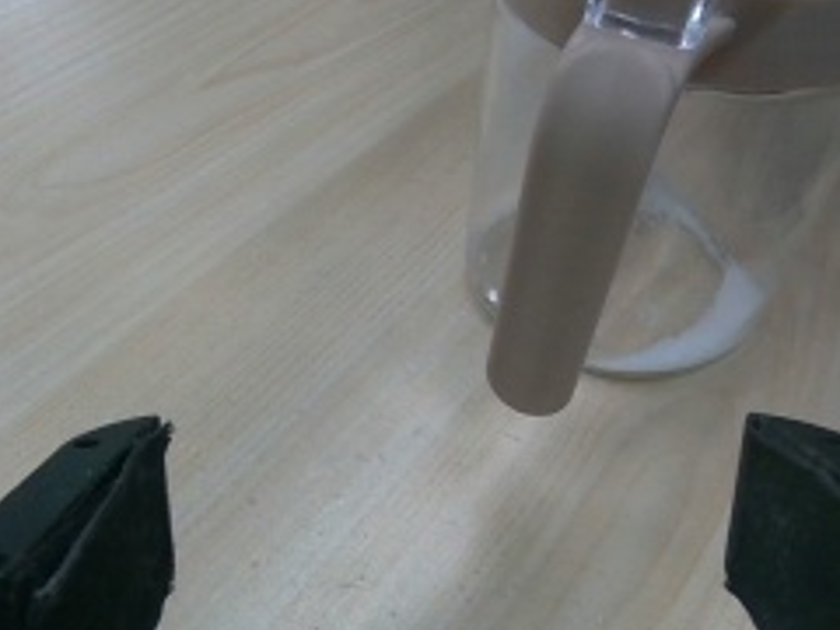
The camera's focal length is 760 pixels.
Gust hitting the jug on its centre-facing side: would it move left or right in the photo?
right
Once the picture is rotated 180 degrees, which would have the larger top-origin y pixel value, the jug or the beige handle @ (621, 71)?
the beige handle
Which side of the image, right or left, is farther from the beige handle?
left
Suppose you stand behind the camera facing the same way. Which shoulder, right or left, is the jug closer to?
right
